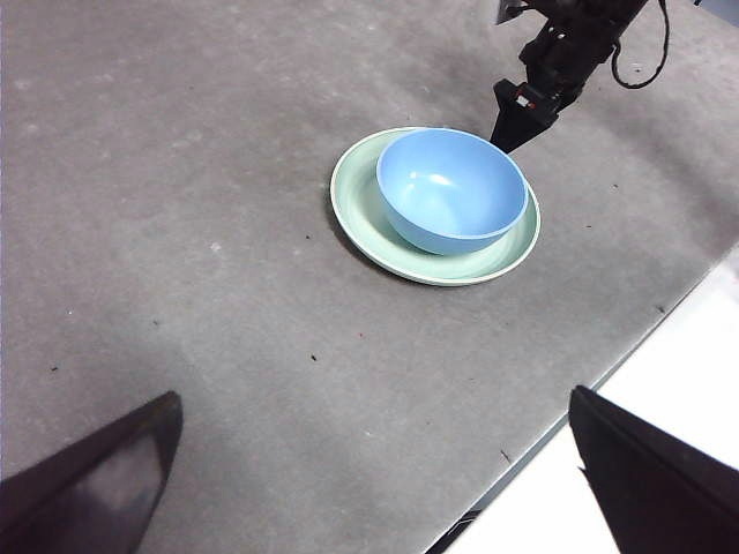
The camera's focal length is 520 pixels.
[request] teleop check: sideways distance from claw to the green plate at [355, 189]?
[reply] Left 0.9 in
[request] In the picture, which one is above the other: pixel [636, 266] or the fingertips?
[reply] Pixel [636, 266]
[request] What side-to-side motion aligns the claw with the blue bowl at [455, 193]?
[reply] Right 2.9 in
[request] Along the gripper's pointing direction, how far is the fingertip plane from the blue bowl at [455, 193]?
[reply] Around 15.8 in
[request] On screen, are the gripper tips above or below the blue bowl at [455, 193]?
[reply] Below
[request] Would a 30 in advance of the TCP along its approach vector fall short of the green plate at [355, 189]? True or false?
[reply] False
